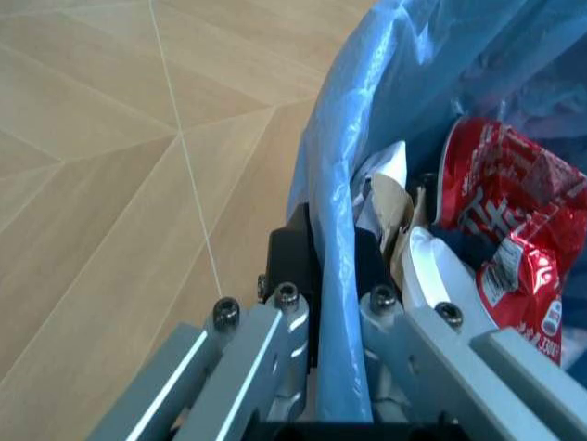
- camera-to-surface at (218, 205) distance: 52.9 cm
- the surface at (528, 39)/the surface at (271, 128) farther from lens: The surface at (271, 128)
- more distant of the surface at (94, 395) / the surface at (177, 346): The surface at (94, 395)
- the surface at (81, 204) z-depth: 49.7 cm
- estimated depth of the surface at (259, 21): 80.2 cm
- direct distance the surface at (81, 204)–the surface at (271, 128): 35.7 cm
- point-to-point distance the surface at (259, 21)–the surface at (94, 395): 72.4 cm
